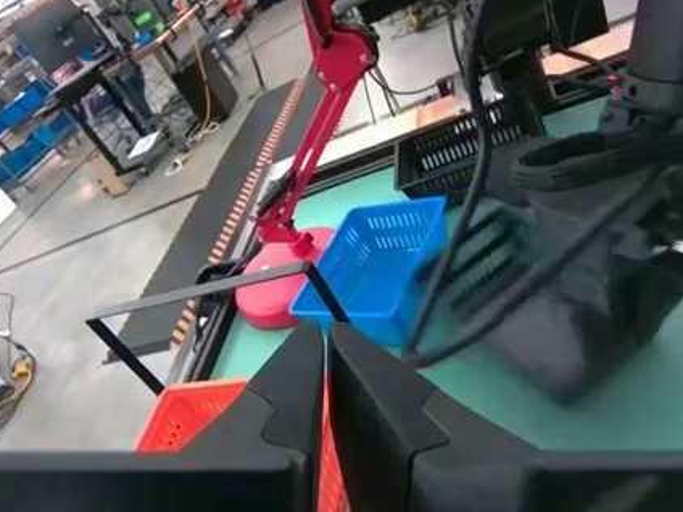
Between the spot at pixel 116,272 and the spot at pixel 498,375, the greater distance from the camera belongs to the spot at pixel 116,272.
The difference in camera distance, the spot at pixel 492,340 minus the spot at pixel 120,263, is -2.71 m.
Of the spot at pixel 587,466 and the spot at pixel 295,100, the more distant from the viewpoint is the spot at pixel 295,100.
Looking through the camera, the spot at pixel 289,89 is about 4.08 m away.
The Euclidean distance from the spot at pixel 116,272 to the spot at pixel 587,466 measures 3.33 m.
